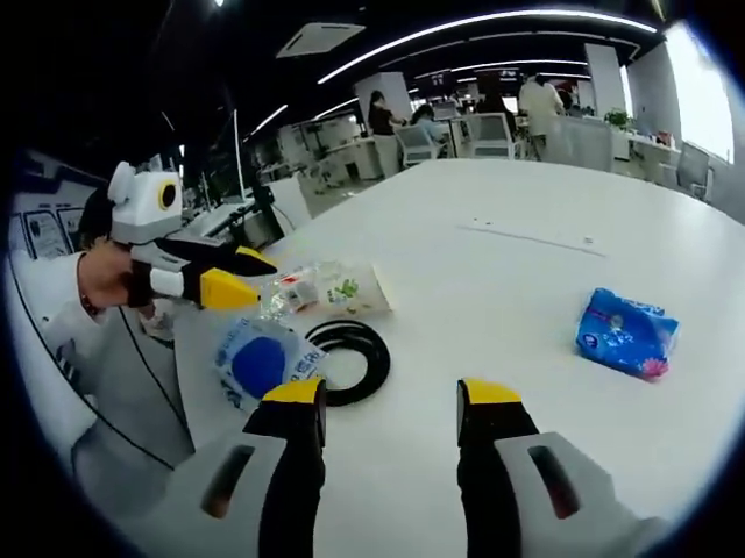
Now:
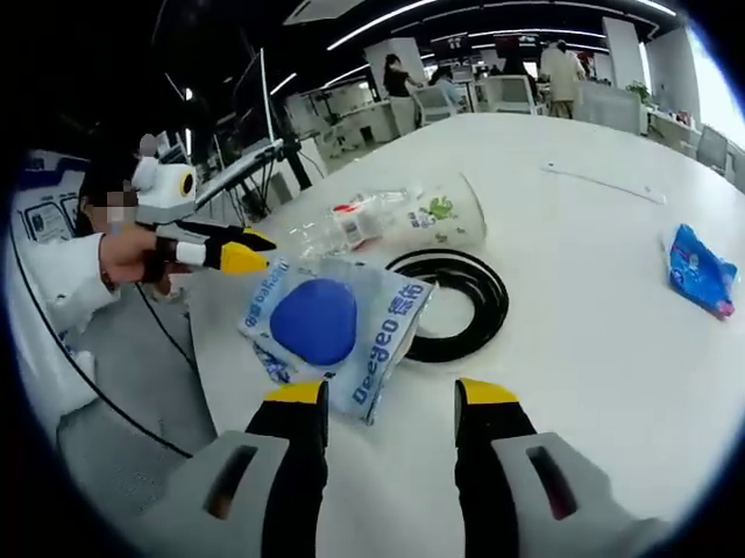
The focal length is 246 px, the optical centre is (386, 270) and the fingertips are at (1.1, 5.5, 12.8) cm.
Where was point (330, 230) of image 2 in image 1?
[275, 297]
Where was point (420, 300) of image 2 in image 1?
[315, 364]
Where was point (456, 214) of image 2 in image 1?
[361, 294]
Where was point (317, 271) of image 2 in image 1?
[264, 330]
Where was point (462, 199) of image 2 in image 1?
[366, 282]
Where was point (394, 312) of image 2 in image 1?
[298, 370]
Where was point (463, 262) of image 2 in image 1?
[364, 330]
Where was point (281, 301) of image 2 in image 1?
[240, 350]
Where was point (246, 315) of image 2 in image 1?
[216, 357]
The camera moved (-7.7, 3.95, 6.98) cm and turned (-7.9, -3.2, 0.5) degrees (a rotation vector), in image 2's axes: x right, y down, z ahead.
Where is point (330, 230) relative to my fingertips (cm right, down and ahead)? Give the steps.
In image 1: (275, 297)
Lens distortion: too large to triangulate
Estimated depth ≈ 27.4 cm
Right of the camera ≈ -6.4 cm
Down from the camera ≈ -4.5 cm
From the fingertips = (right, down, depth) - fingertips = (-6.4, -4.5, 27.4) - (1.1, 5.5, 12.8) = (-7.5, -10.0, 14.6) cm
Is that point where the fingertips would close? no
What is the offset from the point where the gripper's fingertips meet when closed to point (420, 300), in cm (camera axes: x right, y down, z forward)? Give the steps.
In image 1: (315, 364)
Lens distortion: too large to triangulate
Estimated depth ≈ 15.5 cm
Right of the camera = (x - centre x) × depth / focal length = (420 - 386) × 15.5 / 246 = 2.1 cm
Down from the camera = (y - centre y) × depth / focal length = (300 - 270) × 15.5 / 246 = 1.9 cm
From the fingertips = (right, down, depth) - fingertips = (2.1, 1.9, 15.5) - (1.1, 5.5, 12.8) = (1.0, -3.6, 2.7) cm
Is that point where the fingertips would close? no
